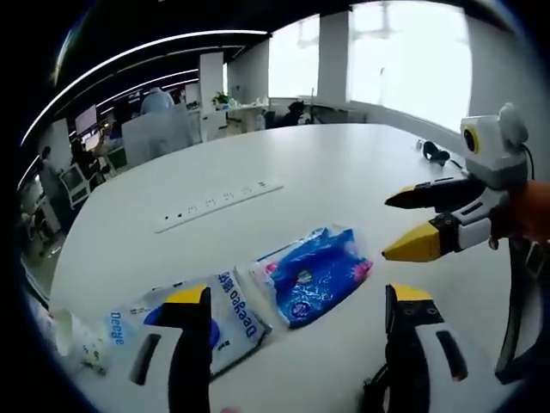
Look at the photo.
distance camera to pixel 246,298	177 mm.
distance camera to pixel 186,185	425 mm.
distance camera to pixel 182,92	3989 mm.
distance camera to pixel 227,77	4951 mm.
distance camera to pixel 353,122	1989 mm.
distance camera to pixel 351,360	136 mm.
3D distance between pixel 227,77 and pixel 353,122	5682 mm.
